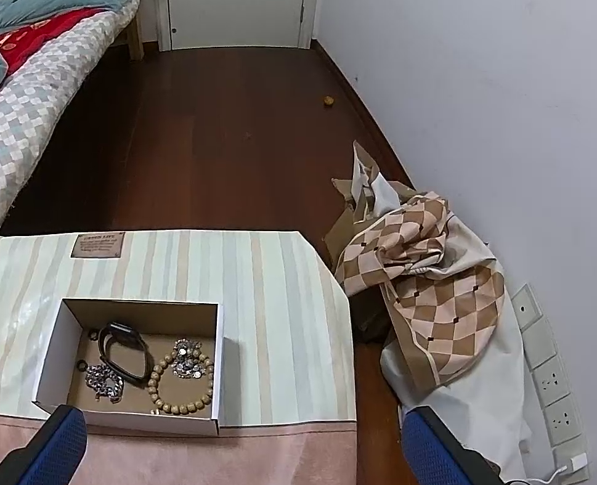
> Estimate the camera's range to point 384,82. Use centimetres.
About 141.8 centimetres
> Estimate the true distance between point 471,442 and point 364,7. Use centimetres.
About 167.5 centimetres
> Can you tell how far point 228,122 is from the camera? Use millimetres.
About 1543 millimetres
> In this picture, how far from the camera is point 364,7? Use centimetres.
About 147.0 centimetres
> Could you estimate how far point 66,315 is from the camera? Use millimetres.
About 354 millimetres
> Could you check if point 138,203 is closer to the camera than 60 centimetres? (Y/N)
N
